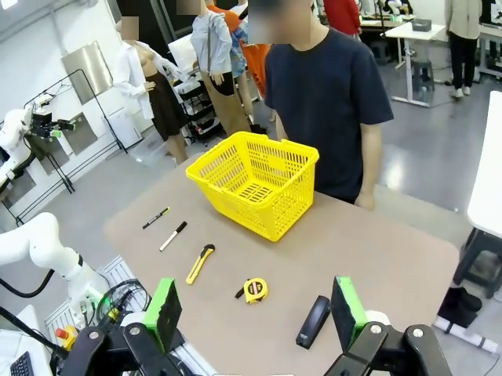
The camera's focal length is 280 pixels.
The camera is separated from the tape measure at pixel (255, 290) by 68.1 cm.
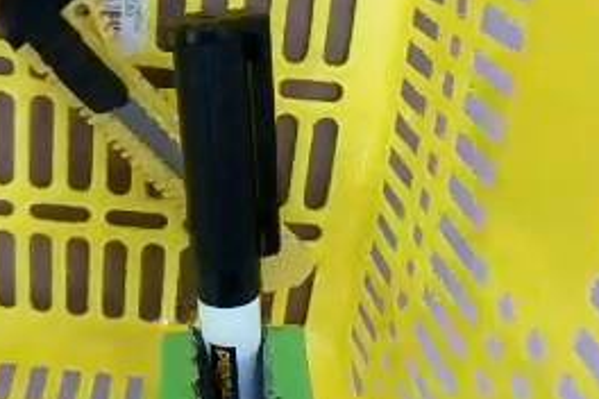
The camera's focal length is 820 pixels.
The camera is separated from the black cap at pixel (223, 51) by 12.3 cm.
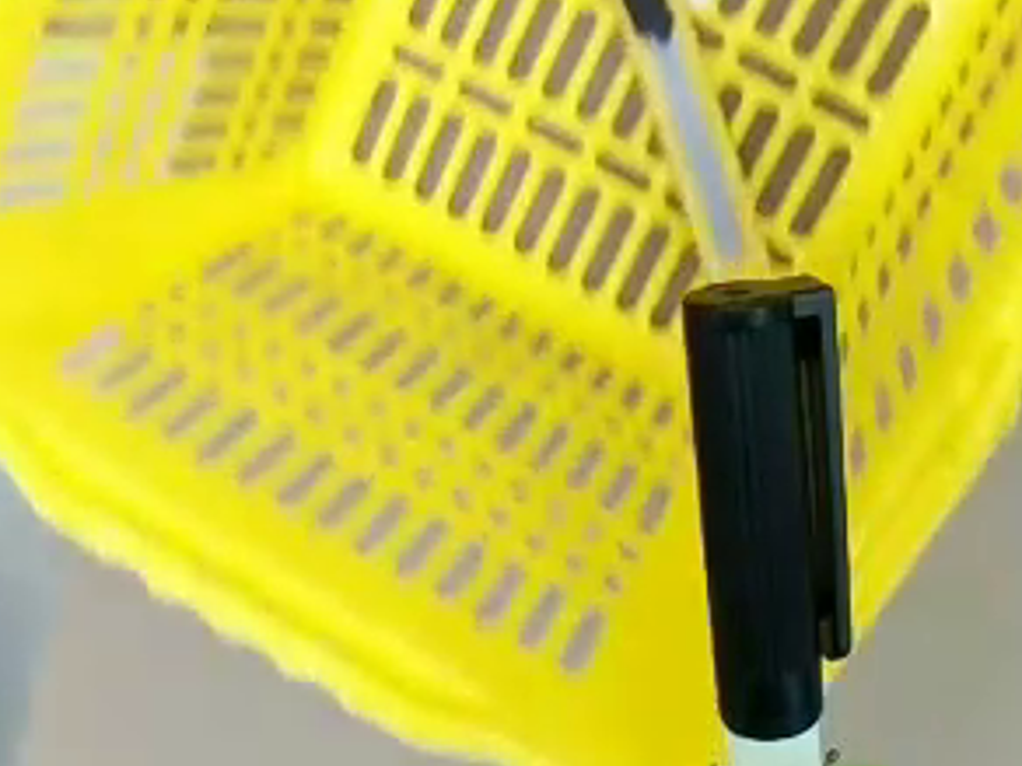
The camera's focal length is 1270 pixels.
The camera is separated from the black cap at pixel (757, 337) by 12.1 cm.
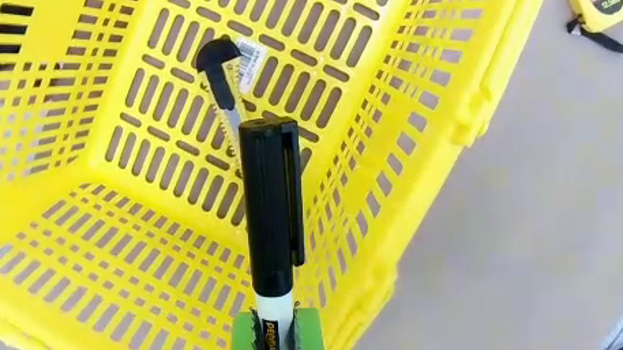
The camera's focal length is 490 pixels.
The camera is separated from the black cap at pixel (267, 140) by 12.2 cm.
